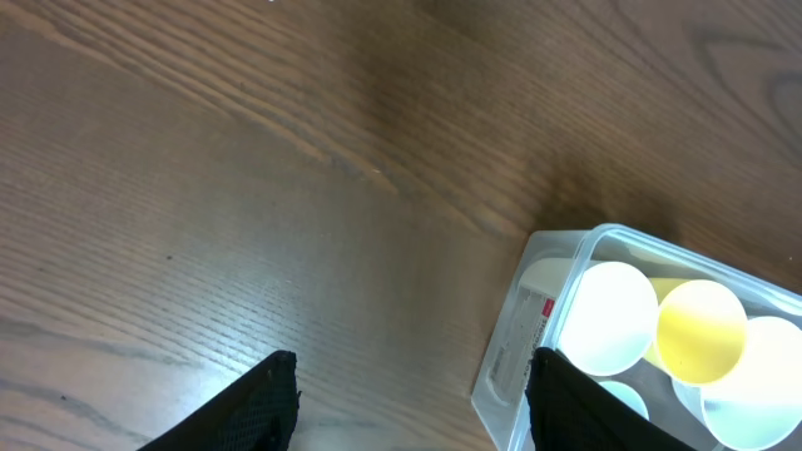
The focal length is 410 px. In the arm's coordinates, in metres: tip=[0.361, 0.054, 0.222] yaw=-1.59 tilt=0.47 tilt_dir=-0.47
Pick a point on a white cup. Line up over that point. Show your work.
White cup: at (610, 320)
Where the gripper would land: (338, 258)
Gap right in the picture ≈ 0.178 m
Gap up in the picture ≈ -0.034 m
Picture right, in the arm's axes = (cos(yaw), sin(yaw)) = (cos(-1.59), sin(-1.59)) = (-0.019, -1.000)
Picture up, in the arm's axes = (-sin(yaw), cos(yaw)) = (1.000, -0.019)
Move = gap right × picture right + gap up × picture up = 0.178 × (-0.019, -1.000) + (-0.034) × (1.000, -0.019) = (-0.037, -0.177) m
New position = tip + move = (0.361, 0.054) + (-0.037, -0.177) = (0.324, -0.123) m
Distance to move = √((-0.037)² + (-0.177)²) = 0.181 m
Already lined up (within 0.02 m)? 0.181 ≥ 0.02, so no
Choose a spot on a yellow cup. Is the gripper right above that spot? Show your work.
Yellow cup: at (697, 348)
Where the gripper would land: (338, 258)
Gap right in the picture ≈ 0.257 m
Gap up in the picture ≈ -0.061 m
Picture right, in the arm's axes = (cos(yaw), sin(yaw)) = (cos(-1.59), sin(-1.59)) = (-0.019, -1.000)
Picture up, in the arm's axes = (-sin(yaw), cos(yaw)) = (1.000, -0.019)
Move = gap right × picture right + gap up × picture up = 0.257 × (-0.019, -1.000) + (-0.061) × (1.000, -0.019) = (-0.066, -0.256) m
New position = tip + move = (0.361, 0.054) + (-0.066, -0.256) = (0.295, -0.202) m
Distance to move = √((-0.066)² + (-0.256)²) = 0.264 m
Lined up (within 0.02 m)? 0.264 ≥ 0.02, so no
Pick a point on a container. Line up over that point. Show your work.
Container: at (535, 311)
Where the gripper would land: (338, 258)
Gap right in the picture ≈ 0.134 m
Gap up in the picture ≈ -0.031 m
Picture right, in the arm's axes = (cos(yaw), sin(yaw)) = (cos(-1.59), sin(-1.59)) = (-0.019, -1.000)
Picture up, in the arm's axes = (-sin(yaw), cos(yaw)) = (1.000, -0.019)
Move = gap right × picture right + gap up × picture up = 0.134 × (-0.019, -1.000) + (-0.031) × (1.000, -0.019) = (-0.034, -0.133) m
New position = tip + move = (0.361, 0.054) + (-0.034, -0.133) = (0.327, -0.079) m
Distance to move = √((-0.034)² + (-0.133)²) = 0.137 m
Already lined up (within 0.02 m)? 0.137 ≥ 0.02, so no
